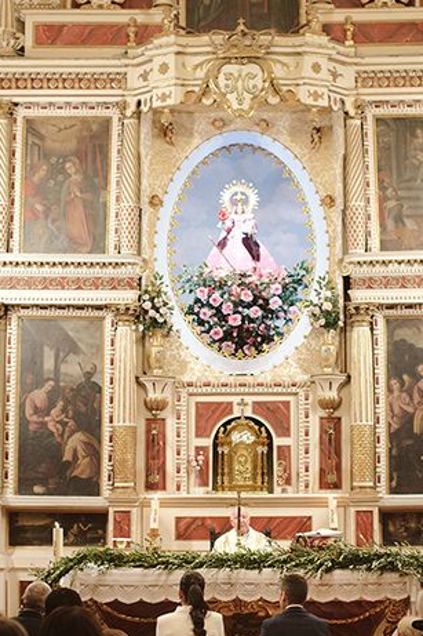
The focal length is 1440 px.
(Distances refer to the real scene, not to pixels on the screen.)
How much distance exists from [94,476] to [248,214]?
13.4ft

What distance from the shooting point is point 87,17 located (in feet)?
64.3

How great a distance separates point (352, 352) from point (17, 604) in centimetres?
543

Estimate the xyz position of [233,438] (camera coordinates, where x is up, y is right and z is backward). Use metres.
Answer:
(-1.57, 0.29, -18.81)

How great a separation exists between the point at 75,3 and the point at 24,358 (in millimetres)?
5056

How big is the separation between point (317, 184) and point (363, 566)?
6959mm

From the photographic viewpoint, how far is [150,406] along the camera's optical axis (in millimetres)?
18669

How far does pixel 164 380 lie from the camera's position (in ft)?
61.3

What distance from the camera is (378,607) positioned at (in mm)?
13822

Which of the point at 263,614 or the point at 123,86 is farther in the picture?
the point at 123,86

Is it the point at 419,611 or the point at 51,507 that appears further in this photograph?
the point at 51,507

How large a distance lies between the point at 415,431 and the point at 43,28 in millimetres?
7390

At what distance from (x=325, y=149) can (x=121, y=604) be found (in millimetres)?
7768

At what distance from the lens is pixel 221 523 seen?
724 inches

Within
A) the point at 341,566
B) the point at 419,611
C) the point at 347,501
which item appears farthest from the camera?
the point at 347,501

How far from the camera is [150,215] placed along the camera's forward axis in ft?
62.9

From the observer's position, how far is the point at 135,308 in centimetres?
1868

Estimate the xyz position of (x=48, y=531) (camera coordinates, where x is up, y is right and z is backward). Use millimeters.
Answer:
(-2773, -2111, -18589)

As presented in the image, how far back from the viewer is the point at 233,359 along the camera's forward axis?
19.0 metres

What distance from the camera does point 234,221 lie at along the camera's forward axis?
19316 mm

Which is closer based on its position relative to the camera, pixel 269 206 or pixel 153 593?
pixel 153 593

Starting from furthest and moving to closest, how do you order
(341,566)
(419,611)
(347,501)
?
(347,501) > (341,566) > (419,611)

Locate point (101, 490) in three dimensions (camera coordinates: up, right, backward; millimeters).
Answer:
(-2224, -1423, -18490)
